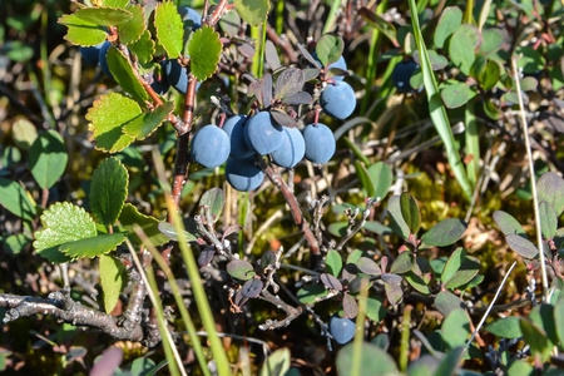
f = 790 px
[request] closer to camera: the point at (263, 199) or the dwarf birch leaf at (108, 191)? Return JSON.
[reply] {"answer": "dwarf birch leaf at (108, 191)"}
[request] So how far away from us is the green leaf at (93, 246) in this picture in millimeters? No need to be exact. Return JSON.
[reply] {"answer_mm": 183}
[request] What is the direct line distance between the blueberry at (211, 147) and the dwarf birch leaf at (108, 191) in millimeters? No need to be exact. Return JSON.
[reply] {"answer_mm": 34}
